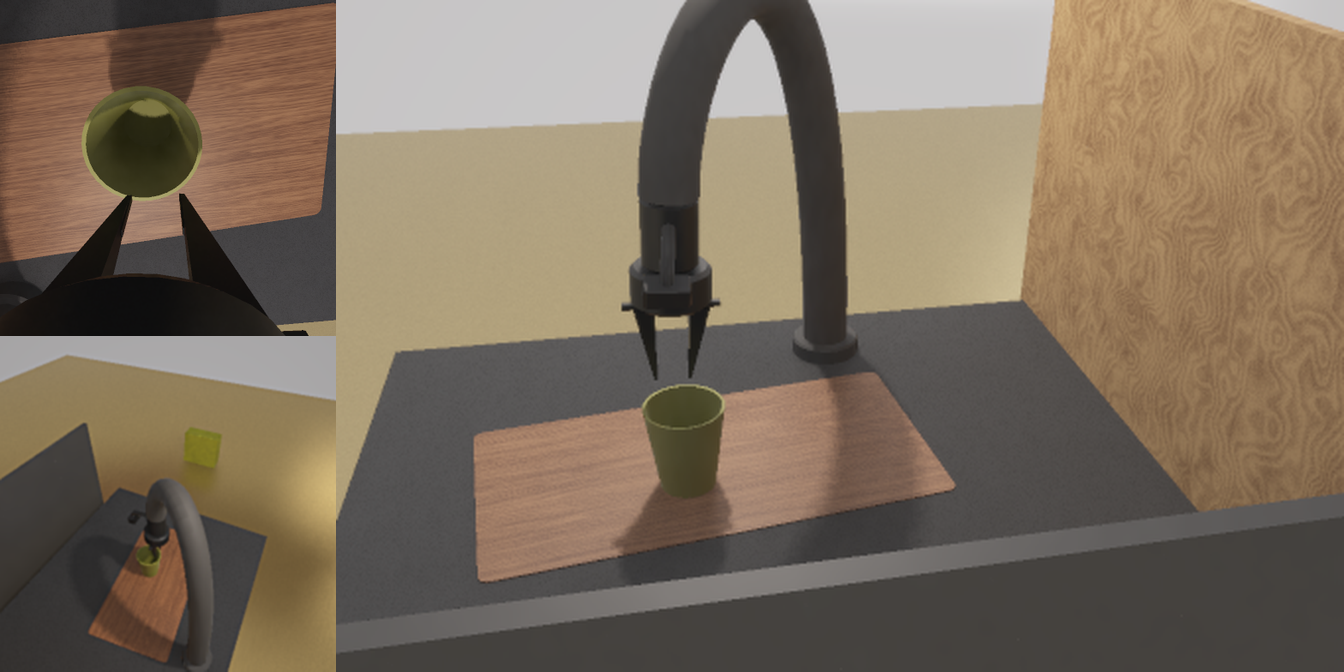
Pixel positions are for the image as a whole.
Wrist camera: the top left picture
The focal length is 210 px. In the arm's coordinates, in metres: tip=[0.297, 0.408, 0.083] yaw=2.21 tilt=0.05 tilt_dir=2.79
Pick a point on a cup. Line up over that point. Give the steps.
Cup: pixel (141, 143)
Where the gripper would land: (155, 157)
Gap right in the image ≈ -0.017 m
Gap up in the image ≈ 0.008 m
Image right, in the arm's axes = (cos(yaw), sin(yaw)) = (cos(2.21), sin(2.21)) = (-0.597, 0.803)
Image up, in the arm's axes = (-sin(yaw), cos(yaw)) = (-0.803, -0.597)
Move = gap right × image right + gap up × image up = -0.017 × (-0.597, 0.803) + 0.008 × (-0.803, -0.597) = (0.004, -0.018) m
New position = tip + move = (0.297, 0.408) + (0.004, -0.018) = (0.301, 0.390) m
Length of the move = √(0.004² + (-0.018)²) = 0.018 m
Lined up before moving (within 0.02 m)? 0.018 < 0.02, so yes
